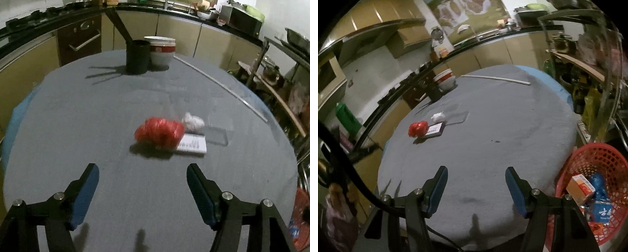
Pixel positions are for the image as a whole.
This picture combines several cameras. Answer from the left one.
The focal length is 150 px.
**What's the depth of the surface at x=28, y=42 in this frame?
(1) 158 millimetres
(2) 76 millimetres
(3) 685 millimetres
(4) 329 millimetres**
(4) 329 millimetres

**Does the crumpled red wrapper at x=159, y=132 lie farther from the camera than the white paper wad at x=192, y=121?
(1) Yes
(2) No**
(2) No

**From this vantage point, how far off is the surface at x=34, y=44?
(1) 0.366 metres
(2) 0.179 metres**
(1) 0.366 metres

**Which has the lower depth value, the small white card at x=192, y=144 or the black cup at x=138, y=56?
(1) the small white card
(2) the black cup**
(1) the small white card

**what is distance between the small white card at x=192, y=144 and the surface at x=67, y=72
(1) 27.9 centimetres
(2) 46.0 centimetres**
(2) 46.0 centimetres

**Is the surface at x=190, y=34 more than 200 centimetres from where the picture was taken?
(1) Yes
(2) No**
(2) No

